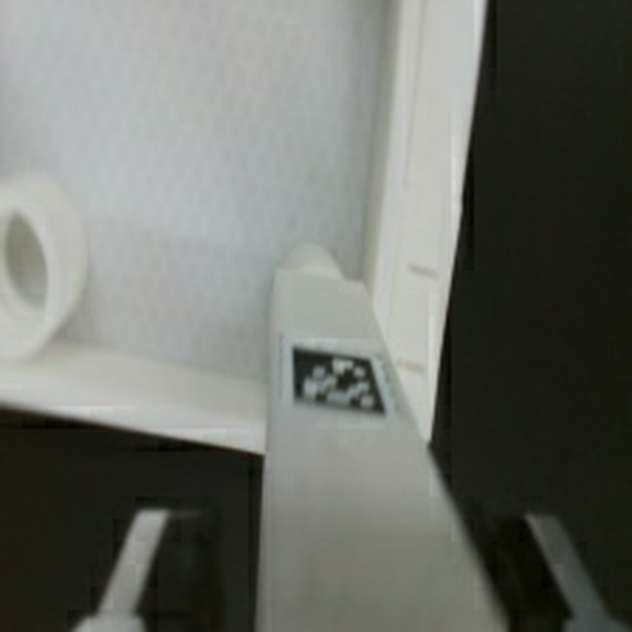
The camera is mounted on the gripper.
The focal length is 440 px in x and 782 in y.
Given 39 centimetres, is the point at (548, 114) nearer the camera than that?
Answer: Yes
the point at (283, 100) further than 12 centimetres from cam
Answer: Yes
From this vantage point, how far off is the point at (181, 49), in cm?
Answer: 16.7 centimetres
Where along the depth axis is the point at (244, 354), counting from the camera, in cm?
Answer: 18.6 centimetres
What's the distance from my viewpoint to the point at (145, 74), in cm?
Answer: 16.7 centimetres
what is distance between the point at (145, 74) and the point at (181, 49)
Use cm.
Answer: 1.5 centimetres
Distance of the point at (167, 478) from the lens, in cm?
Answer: 19.0 centimetres
